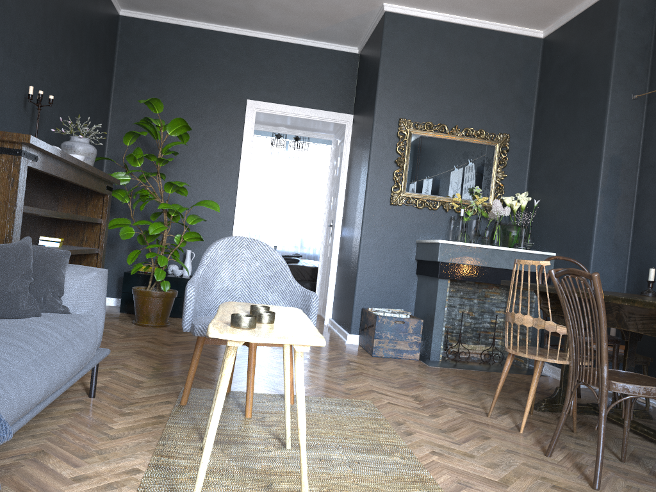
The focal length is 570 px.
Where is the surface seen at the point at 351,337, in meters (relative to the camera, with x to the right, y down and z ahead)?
(0.21, 0.73, 5.00)

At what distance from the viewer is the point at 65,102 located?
446cm

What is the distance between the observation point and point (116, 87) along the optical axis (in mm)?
5780

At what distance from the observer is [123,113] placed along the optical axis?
5.79 meters

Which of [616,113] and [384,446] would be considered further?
[616,113]

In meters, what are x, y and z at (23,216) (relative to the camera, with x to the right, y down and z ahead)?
(-2.01, -0.26, 3.74)

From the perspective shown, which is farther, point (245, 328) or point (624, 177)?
point (624, 177)

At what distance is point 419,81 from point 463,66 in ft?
1.44

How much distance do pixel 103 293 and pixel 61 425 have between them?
601mm

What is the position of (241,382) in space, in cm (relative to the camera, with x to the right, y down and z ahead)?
(-49, 71, 319)

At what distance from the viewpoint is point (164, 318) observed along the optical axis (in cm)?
479

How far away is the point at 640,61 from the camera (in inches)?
164

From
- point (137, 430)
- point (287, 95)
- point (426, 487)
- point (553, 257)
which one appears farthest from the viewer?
point (287, 95)

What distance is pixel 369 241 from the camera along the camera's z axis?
5.03 meters

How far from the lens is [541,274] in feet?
12.2

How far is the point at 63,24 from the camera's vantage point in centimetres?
423

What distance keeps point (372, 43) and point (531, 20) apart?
1436mm

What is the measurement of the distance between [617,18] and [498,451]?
3.38m

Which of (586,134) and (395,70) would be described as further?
(395,70)

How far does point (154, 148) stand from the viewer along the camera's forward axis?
5.84 metres

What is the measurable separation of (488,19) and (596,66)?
1.17 metres

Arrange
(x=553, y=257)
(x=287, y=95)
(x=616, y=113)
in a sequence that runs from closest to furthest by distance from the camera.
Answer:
(x=553, y=257) → (x=616, y=113) → (x=287, y=95)

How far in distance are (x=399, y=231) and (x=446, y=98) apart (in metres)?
1.27
